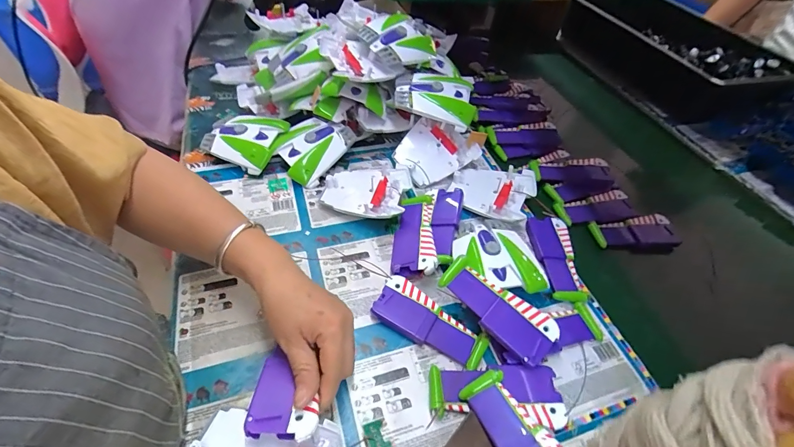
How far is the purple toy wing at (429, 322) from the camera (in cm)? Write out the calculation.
Edge pixels: (381, 291), (483, 354)
Physical span ≈ 12.3 cm
Apparent span = √((483 - 381)² + (354 - 291)²) = 120 px
Focal length ≈ 360 px
Depth = focal length · physical span / apparent span = 360 · 12.3 / 120 = 36.9 cm
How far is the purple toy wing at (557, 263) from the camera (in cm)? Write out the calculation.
Edge pixels: (542, 218), (570, 299)
Physical span ≈ 10.6 cm
Apparent span = √((570 - 542)² + (299 - 218)²) = 86 px
Depth = focal length · physical span / apparent span = 360 · 10.6 / 86 = 44.4 cm
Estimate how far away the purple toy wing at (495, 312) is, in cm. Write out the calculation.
Edge pixels: (450, 267), (551, 350)
Physical span ≈ 13.1 cm
Apparent span = √((551 - 450)² + (350 - 267)²) = 131 px
Depth = focal length · physical span / apparent span = 360 · 13.1 / 131 = 36.0 cm
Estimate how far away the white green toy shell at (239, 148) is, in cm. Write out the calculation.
Edge pixels: (205, 134), (267, 164)
Physical span ≈ 9.9 cm
Apparent span = √((267 - 205)² + (164 - 134)²) = 69 px
Depth = focal length · physical span / apparent span = 360 · 9.9 / 69 = 51.7 cm
